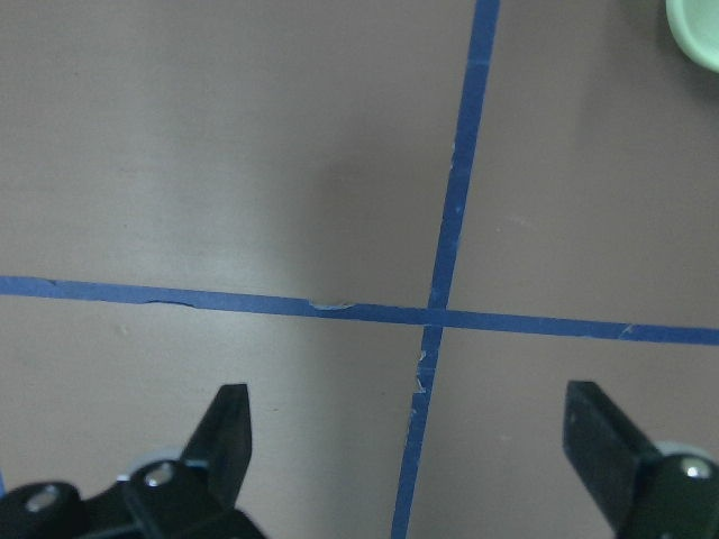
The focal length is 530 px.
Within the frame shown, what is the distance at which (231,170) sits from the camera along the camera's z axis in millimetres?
235

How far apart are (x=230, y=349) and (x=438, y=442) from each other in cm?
12.7

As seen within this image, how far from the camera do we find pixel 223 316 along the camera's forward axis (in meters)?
0.263

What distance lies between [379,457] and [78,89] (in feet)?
0.779

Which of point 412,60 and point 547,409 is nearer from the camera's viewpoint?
point 412,60

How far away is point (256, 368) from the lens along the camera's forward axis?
0.901ft

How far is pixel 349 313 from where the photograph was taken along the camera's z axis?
264mm

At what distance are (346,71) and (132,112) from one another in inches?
3.69

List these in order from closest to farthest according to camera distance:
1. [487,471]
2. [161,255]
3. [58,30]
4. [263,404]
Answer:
[58,30]
[161,255]
[263,404]
[487,471]

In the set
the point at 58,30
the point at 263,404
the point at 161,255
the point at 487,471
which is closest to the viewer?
the point at 58,30

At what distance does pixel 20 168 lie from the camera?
233 mm

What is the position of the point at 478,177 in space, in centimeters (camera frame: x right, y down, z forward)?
(5.0, -4.1, 23.9)

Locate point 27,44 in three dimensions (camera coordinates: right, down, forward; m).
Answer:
(-0.140, -0.091, 0.214)

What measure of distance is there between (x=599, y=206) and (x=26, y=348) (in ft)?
0.958

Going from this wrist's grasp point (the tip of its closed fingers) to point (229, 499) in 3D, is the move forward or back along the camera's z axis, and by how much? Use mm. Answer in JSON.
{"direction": "back", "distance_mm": 37}

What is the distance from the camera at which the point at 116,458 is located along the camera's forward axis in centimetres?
29.6

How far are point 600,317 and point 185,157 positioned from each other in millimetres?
215

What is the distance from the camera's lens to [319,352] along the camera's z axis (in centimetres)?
27.2

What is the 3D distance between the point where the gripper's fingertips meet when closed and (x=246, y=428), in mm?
48

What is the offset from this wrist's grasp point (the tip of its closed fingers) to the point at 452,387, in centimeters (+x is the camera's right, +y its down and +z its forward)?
(3.3, 2.6, 12.3)

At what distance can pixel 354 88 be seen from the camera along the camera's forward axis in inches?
8.76

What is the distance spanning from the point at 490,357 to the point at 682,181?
0.123 meters

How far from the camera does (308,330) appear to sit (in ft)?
0.875

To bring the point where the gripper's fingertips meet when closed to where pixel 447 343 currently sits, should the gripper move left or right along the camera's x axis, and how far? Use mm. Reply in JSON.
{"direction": "right", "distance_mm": 29}

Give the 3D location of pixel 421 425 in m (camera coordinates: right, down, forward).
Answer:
(0.029, 0.087, 0.291)

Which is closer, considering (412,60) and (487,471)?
(412,60)
